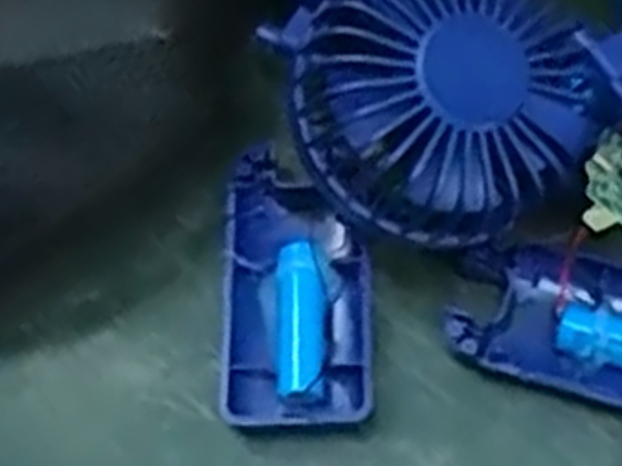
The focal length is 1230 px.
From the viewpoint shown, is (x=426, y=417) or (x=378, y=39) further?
(x=426, y=417)

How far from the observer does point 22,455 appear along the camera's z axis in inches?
15.20

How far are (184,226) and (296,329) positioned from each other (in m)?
0.058

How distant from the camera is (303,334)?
0.381 meters

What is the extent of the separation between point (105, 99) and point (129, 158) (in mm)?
22

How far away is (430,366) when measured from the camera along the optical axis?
0.383 metres

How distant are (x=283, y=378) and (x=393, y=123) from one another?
0.283ft

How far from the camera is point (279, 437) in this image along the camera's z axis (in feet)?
1.226

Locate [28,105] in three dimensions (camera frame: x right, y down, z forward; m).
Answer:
(-0.082, -0.037, 0.367)

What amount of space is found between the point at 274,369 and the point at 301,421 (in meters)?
0.018

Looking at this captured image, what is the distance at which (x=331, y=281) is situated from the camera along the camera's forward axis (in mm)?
392

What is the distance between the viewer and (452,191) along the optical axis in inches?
13.69

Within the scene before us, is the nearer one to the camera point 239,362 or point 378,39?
point 378,39

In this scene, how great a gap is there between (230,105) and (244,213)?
0.137ft

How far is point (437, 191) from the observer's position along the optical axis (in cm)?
34.7

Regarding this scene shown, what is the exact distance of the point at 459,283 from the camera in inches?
15.45

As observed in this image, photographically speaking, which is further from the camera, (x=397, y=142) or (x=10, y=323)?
(x=10, y=323)

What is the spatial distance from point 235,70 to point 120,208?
0.074 m

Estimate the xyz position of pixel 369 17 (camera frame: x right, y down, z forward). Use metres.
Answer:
(0.017, -0.061, 0.348)

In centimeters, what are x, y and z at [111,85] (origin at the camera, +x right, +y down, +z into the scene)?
(-6.0, -4.4, 37.6)

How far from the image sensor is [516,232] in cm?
37.9
